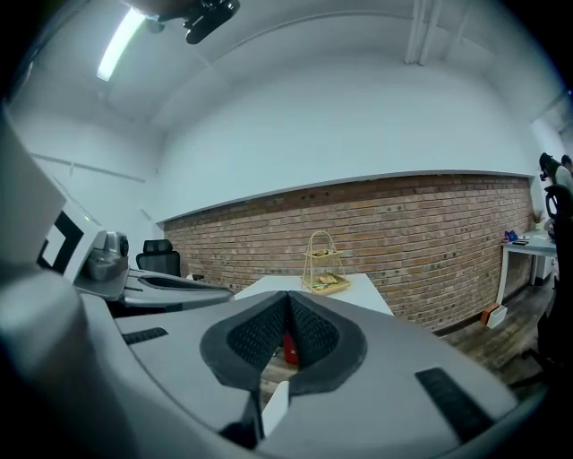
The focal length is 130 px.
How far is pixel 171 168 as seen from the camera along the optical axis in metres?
1.53

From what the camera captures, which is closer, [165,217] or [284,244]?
[284,244]

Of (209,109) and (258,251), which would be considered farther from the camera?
(209,109)

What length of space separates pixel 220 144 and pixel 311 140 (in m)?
0.94

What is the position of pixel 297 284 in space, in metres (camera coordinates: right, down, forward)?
(0.060, 0.380, 0.857)

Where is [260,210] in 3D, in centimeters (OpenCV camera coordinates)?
(-25.0, -14.8, 117.3)

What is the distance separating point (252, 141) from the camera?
107.0cm

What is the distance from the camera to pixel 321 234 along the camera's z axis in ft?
3.29

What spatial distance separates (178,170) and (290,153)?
5.149 ft

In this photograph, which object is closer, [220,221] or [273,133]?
[273,133]

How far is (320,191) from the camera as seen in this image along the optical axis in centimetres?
101.3

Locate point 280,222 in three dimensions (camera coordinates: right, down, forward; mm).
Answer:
(-65, -35, 1108)

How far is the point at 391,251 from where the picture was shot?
32.99 inches

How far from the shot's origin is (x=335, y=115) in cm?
85.2

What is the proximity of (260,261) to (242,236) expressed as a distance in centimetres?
29.4

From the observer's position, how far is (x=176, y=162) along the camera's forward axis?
4.864 ft

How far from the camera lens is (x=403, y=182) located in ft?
2.67

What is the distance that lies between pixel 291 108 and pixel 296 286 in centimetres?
142.6

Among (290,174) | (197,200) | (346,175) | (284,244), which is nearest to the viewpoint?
(346,175)

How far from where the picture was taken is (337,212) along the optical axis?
3.183 ft

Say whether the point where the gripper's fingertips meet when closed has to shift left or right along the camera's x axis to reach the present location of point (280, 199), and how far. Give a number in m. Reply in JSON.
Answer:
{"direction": "left", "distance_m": 0.059}

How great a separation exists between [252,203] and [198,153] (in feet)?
3.22

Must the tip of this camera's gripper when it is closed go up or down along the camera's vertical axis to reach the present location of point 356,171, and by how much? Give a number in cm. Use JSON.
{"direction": "up", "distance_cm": 42.0}

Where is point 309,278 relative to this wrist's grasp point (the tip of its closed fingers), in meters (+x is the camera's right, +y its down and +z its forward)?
(0.138, 0.272, 0.721)

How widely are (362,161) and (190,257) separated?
205.1 cm

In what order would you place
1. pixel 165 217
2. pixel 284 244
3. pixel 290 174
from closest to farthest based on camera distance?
pixel 290 174, pixel 284 244, pixel 165 217

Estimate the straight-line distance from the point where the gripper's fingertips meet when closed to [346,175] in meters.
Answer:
0.92
